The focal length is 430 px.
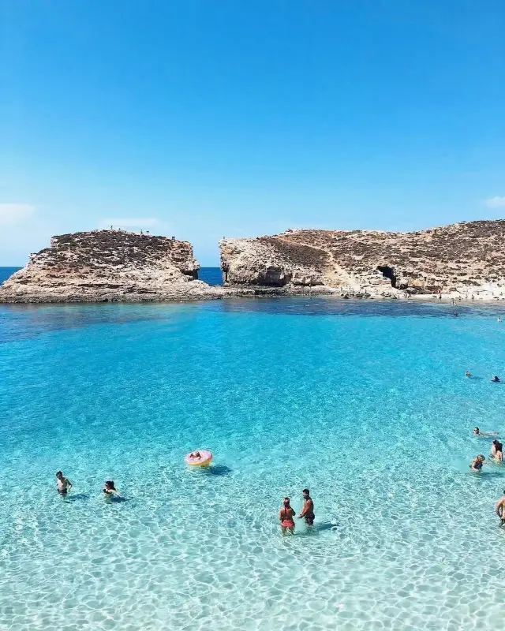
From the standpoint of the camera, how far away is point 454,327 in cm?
4156

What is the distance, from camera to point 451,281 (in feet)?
229

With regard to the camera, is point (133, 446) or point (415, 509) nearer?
point (415, 509)

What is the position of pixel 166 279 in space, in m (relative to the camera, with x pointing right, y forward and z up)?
(-13.93, 68.62, 5.79)

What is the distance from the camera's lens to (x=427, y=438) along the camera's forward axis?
1733 cm

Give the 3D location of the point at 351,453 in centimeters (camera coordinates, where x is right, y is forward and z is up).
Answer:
(374, 1609, -523)

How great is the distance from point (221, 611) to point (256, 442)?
328 inches

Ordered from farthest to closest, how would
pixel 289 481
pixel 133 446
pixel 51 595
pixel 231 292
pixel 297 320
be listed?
pixel 231 292 > pixel 297 320 > pixel 133 446 > pixel 289 481 > pixel 51 595

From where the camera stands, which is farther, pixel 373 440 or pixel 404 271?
pixel 404 271

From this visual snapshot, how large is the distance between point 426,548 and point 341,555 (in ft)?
7.23

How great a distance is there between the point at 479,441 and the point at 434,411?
339 cm

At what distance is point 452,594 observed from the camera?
9.31 meters

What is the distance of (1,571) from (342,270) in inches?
2910

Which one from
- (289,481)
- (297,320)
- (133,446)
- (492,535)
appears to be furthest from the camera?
(297,320)

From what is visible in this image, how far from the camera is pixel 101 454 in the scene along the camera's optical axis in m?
16.2

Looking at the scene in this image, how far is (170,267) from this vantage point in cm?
7150

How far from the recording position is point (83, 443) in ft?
56.0

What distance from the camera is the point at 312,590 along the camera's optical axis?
9.52m

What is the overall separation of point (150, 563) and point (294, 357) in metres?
21.3

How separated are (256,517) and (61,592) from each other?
519 cm

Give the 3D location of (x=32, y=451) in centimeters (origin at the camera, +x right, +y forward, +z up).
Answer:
(-839, 1627, -520)

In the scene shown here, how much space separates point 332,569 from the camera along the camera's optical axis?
10.2 metres

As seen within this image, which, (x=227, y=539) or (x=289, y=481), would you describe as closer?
(x=227, y=539)
